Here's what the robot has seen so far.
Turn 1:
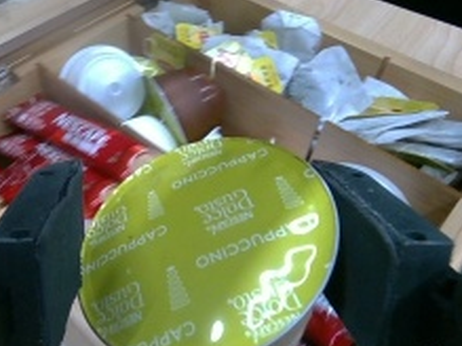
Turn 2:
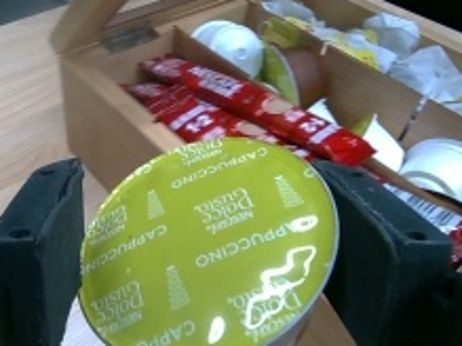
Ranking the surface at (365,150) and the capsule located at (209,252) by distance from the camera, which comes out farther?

The surface at (365,150), by depth.

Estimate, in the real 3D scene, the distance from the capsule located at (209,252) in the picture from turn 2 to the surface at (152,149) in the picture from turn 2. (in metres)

0.153 m or so.

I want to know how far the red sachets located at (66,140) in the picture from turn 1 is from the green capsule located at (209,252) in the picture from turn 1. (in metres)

They're about 0.162 m apart.

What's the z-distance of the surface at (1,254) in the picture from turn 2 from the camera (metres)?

It's roughly 0.061 m from the lens.

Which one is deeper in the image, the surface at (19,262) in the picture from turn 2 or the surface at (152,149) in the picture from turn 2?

The surface at (152,149) in the picture from turn 2 is farther.

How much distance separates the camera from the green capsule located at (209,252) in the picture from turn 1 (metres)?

Somewhere near 0.073 m.

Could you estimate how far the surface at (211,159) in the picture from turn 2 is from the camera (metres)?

About 0.087 m from the camera.

